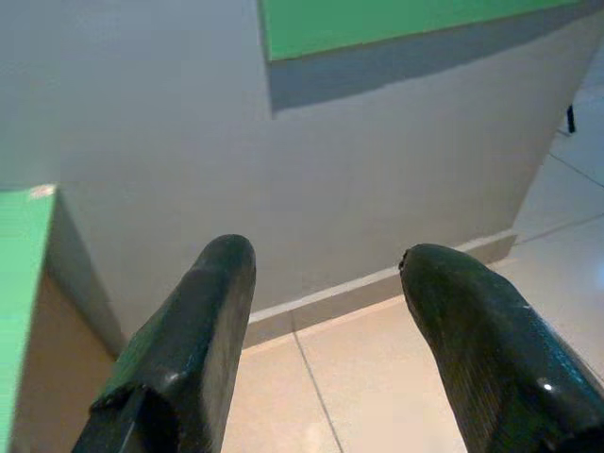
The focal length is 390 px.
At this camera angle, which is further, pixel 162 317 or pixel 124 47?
pixel 124 47

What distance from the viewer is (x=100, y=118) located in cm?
46.3

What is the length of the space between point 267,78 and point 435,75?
27.5 centimetres

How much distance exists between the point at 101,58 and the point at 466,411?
1.583ft

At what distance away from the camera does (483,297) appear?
70mm

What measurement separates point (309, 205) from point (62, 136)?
386 mm

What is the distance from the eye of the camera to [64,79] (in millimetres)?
421

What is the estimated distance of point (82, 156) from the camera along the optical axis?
485 millimetres

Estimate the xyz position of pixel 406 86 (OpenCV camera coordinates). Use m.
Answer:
(0.156, -0.216, 0.593)

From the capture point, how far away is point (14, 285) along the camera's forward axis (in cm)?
37.8

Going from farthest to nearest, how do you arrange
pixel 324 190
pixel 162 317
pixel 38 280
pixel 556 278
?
pixel 556 278 → pixel 324 190 → pixel 38 280 → pixel 162 317

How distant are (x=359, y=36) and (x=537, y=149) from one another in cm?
58.0

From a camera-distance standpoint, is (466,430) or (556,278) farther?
(556,278)

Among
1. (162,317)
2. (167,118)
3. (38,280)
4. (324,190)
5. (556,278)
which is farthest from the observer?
(556,278)

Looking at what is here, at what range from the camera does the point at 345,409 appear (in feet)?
2.622

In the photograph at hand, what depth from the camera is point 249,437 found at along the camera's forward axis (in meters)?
0.775

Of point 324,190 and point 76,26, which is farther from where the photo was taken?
point 324,190

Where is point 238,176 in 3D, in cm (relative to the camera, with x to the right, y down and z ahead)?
(-10.2, -7.7, 59.2)

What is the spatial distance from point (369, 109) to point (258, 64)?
0.640 ft

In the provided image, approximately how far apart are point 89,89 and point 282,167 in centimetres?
28.0

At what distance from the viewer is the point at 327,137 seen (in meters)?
0.603

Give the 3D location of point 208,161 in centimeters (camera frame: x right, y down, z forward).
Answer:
(-14.0, -9.3, 55.6)

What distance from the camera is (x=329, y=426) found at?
0.783m
